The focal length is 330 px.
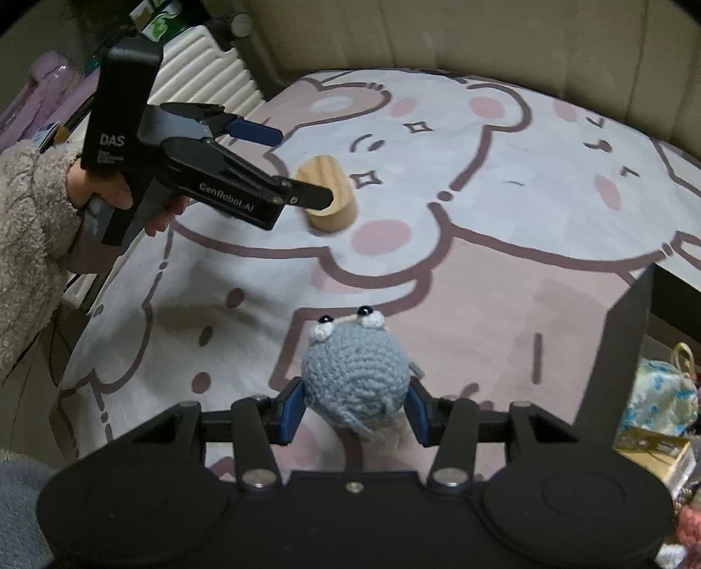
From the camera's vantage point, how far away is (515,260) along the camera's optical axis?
230 mm

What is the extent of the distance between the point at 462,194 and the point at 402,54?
0.992 feet

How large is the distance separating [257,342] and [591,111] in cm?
46.1

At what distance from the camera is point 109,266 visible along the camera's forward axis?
199 millimetres

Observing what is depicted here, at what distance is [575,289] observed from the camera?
0.21 m

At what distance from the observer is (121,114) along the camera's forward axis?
11.3cm

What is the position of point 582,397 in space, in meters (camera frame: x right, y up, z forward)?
(0.150, -0.062, 0.174)

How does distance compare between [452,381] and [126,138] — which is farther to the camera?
[452,381]

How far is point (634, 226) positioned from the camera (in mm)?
213

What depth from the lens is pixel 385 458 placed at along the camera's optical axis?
19.0 centimetres

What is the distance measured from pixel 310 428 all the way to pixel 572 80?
479 millimetres

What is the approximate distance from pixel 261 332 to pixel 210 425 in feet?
0.57

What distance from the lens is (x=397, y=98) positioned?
365 millimetres

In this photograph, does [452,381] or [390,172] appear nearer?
[452,381]

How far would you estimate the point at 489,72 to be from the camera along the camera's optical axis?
338 mm

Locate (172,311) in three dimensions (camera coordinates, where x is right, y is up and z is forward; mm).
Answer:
(-190, -8, 298)

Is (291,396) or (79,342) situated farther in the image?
(79,342)

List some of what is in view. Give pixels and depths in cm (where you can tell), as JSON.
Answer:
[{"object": "rug", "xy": [482, 184], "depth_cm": 27.0}, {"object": "grey-blue crocheted toy", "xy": [355, 367], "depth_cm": 11.5}, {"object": "open black box", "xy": [631, 341], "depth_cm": 13.3}, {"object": "wooden block", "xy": [334, 208]}, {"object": "fleecy sleeve", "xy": [26, 227]}, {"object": "white ribbed radiator", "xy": [206, 65], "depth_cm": 36.4}]
